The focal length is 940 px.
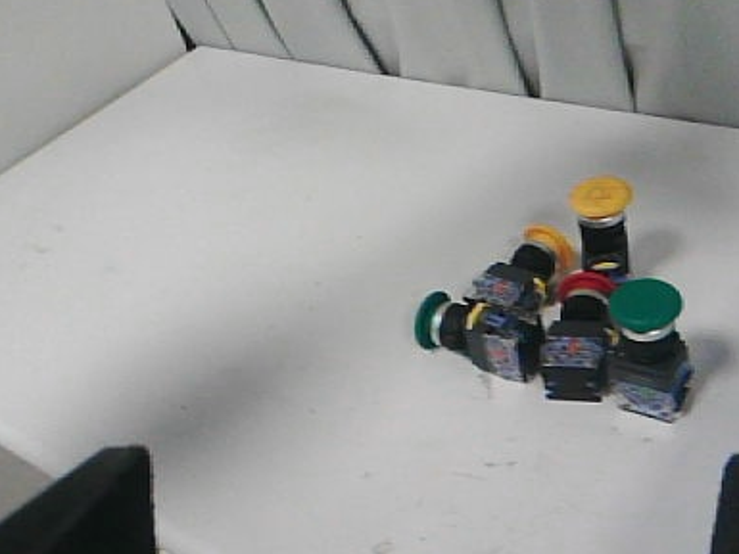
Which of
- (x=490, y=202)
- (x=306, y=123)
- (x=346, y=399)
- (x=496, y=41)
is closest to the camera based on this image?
(x=346, y=399)

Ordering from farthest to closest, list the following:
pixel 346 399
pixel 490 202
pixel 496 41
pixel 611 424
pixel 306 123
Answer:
pixel 306 123 > pixel 496 41 > pixel 490 202 > pixel 346 399 > pixel 611 424

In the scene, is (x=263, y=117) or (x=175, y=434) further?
(x=263, y=117)

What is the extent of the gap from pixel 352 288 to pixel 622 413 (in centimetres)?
23.1

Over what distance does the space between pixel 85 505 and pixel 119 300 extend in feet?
2.199

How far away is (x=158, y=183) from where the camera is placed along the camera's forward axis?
2.865 ft

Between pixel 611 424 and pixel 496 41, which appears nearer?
pixel 611 424

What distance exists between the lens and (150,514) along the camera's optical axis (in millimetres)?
117

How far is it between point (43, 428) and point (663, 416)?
409 mm

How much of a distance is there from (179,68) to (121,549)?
0.996 meters

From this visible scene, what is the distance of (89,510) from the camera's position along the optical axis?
0.325ft

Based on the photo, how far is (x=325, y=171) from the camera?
81.7 cm

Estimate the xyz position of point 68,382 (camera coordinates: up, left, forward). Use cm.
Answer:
(-7.5, 21.2, 68.7)

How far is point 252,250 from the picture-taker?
2.476ft

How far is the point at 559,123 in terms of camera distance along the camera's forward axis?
774 mm

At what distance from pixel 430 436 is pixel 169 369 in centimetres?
21.0

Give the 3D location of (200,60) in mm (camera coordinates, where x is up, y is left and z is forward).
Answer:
(237, 183, 1055)

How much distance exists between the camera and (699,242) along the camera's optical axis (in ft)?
2.033

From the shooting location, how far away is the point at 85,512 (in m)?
0.098

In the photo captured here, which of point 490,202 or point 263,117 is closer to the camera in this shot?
point 490,202

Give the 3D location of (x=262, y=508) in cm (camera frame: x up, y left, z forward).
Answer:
(-13.4, 6.1, 54.8)

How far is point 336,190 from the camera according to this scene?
78.8 centimetres

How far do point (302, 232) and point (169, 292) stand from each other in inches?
4.38
